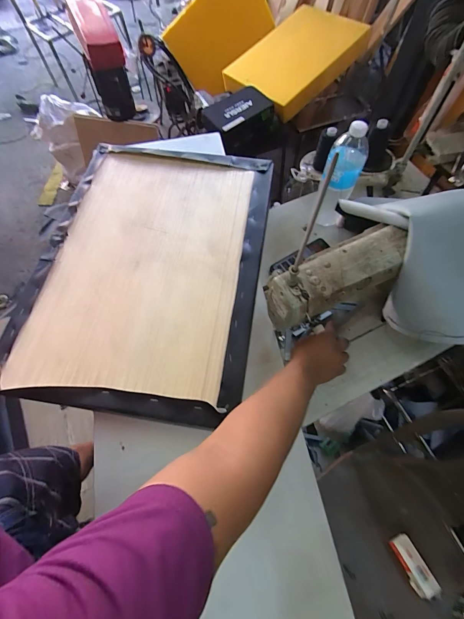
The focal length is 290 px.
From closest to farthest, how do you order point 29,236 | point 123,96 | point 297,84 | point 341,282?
1. point 341,282
2. point 123,96
3. point 297,84
4. point 29,236

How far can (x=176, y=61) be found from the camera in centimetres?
197.3

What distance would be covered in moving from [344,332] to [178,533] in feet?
1.79

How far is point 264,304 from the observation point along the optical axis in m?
0.68

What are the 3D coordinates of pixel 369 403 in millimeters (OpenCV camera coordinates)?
(393, 268, 832)

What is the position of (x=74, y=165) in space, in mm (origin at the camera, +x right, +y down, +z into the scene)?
(-997, -909, 1841)

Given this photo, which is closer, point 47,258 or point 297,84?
point 47,258

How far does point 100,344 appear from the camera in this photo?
0.52 metres

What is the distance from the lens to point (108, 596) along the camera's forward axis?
0.16m

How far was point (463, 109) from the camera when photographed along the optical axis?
42.19 inches

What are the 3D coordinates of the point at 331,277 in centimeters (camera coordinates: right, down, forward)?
(16.3, -5.3, 47.8)

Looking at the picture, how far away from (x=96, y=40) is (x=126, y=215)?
0.97 m

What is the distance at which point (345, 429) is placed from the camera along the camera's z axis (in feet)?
3.24

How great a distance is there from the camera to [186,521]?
22.5 cm

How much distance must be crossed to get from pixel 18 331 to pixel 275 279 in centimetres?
47.7

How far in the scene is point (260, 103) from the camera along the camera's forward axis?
1364 millimetres

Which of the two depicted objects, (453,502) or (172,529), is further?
(453,502)

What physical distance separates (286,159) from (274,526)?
1.82m

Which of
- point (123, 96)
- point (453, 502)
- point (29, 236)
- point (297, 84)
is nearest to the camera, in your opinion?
point (453, 502)

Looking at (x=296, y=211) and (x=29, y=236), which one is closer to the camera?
(x=296, y=211)

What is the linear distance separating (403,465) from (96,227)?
0.99m

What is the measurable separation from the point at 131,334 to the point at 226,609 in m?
0.48

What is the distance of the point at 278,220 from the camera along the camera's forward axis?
811 millimetres
